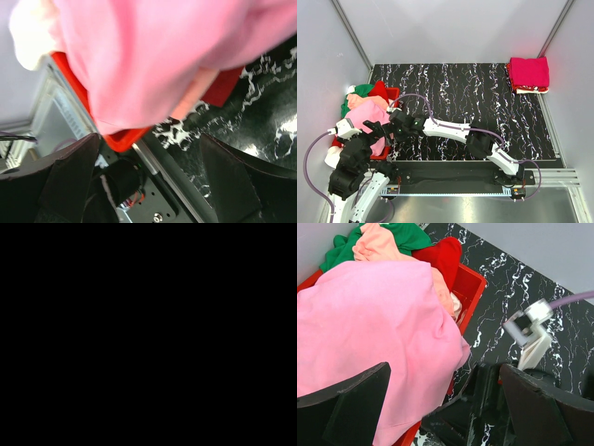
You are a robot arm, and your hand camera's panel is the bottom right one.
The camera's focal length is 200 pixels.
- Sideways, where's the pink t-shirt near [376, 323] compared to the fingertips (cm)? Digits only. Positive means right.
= -10.2
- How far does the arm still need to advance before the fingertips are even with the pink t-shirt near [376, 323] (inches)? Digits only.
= 4.9
